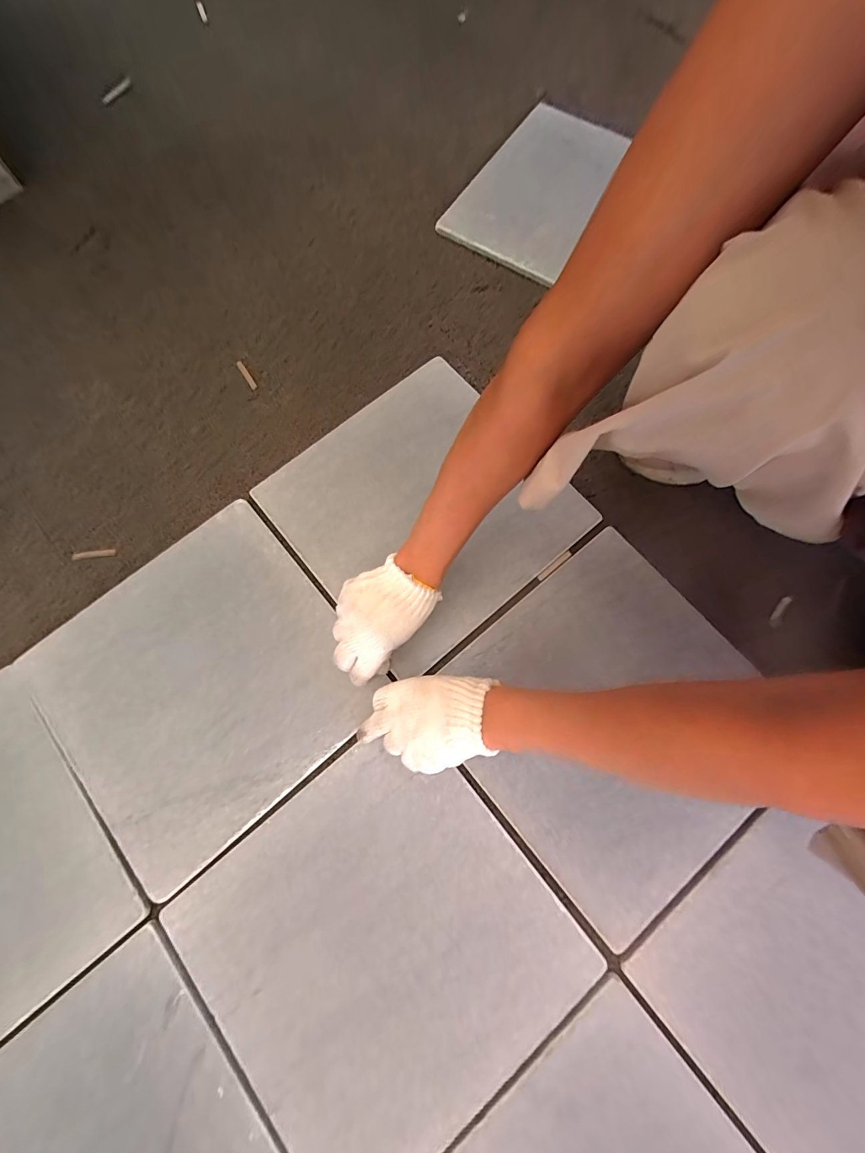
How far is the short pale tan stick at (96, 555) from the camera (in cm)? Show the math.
Opposite edges: (71, 557), (117, 551)
Real size ≈ 5.4 cm
Size in pixels = √((117 − 71)² + (557 − 551)²) = 46 px
Focal length ≈ 410 px
Depth = focal length × real size ÷ size in pixels = 410 × 5.4 ÷ 46 = 48.1 cm
